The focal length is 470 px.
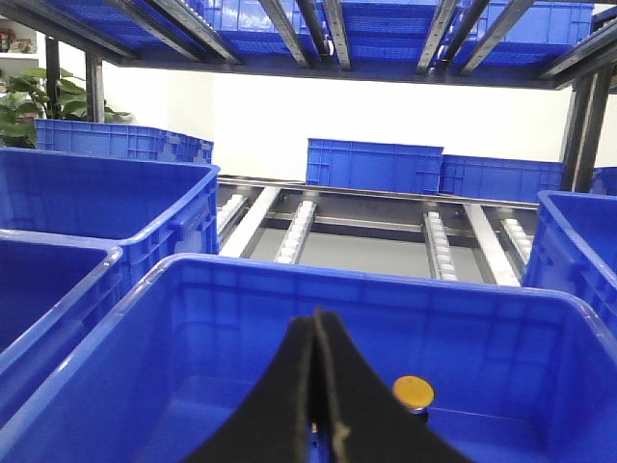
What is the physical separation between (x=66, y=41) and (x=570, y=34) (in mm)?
1781

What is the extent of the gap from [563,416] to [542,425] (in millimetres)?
50

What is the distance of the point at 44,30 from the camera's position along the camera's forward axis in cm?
167.2

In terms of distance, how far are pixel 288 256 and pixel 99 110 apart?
63.73 inches

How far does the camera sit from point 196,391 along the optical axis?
54.7 cm

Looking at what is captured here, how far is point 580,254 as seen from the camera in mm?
578

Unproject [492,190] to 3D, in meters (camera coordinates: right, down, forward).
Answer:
(0.699, -0.113, 1.789)

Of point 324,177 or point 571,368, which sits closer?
point 571,368

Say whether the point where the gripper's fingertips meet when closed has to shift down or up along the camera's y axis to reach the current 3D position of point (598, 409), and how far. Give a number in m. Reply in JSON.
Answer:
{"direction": "down", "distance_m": 0.125}

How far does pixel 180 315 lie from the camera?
527mm

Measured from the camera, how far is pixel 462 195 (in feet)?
5.872

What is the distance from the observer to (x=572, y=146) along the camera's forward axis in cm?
179.5

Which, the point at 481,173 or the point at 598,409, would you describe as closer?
the point at 598,409

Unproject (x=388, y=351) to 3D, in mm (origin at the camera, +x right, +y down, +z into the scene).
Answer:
(90, 141, 514)

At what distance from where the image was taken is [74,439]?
0.353 metres

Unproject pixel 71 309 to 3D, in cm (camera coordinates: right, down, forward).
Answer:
(-20.8, 7.9, 42.6)

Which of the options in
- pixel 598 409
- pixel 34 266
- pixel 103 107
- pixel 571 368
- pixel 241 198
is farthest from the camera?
pixel 103 107

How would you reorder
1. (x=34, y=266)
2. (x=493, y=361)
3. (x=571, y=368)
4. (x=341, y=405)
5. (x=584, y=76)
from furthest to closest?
(x=584, y=76)
(x=34, y=266)
(x=493, y=361)
(x=571, y=368)
(x=341, y=405)

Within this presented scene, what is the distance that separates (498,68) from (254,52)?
40.25 inches

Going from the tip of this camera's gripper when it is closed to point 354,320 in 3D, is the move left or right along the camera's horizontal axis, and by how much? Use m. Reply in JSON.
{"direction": "right", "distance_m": 0.049}

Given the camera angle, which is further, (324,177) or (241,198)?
(324,177)

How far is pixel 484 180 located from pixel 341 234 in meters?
0.870

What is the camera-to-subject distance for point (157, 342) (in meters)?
0.485

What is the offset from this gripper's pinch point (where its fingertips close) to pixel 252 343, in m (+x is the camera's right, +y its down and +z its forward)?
(-0.063, 0.107, 0.421)

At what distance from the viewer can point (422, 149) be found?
4.867 ft

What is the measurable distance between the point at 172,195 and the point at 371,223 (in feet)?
1.689

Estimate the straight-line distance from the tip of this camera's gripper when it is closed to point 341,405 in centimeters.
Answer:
4.2
